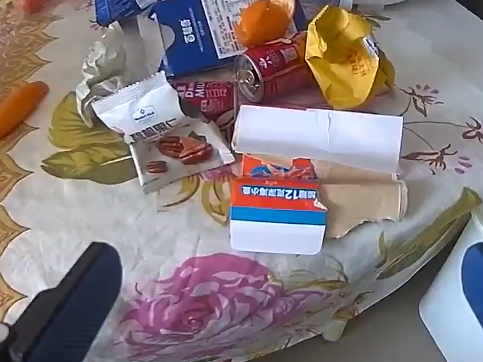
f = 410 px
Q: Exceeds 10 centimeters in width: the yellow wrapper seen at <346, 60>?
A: no
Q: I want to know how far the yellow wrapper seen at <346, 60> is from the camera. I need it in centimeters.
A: 37 centimeters
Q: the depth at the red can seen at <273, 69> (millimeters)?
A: 357 millimeters
